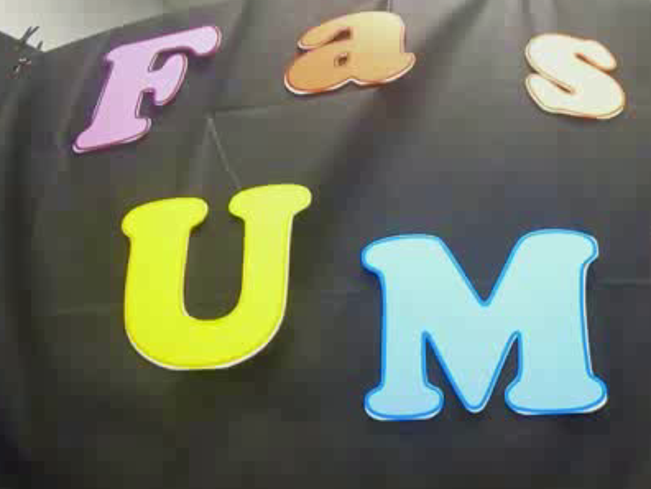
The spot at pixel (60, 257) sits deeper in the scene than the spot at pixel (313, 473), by 22.2 cm.
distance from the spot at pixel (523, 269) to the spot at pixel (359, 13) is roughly 71.6 cm
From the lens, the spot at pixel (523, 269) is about 73.2 cm away.
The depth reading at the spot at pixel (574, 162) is 79.0 cm.
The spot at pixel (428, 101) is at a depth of 88.9 cm.
